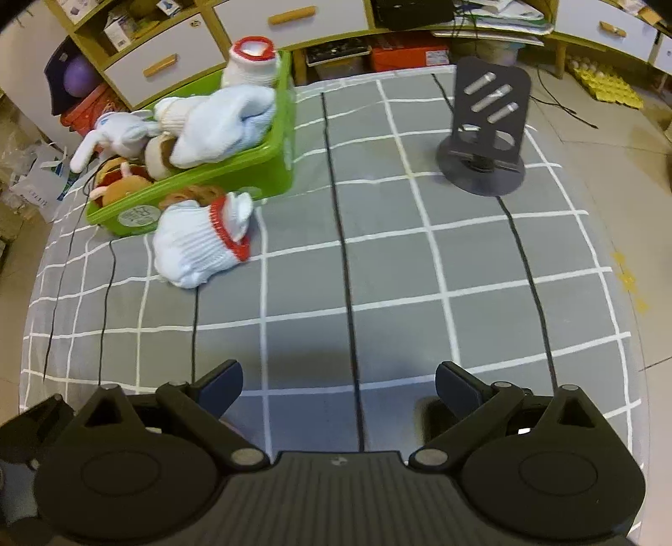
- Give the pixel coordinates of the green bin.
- 235,167
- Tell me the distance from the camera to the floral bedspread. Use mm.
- Not found.
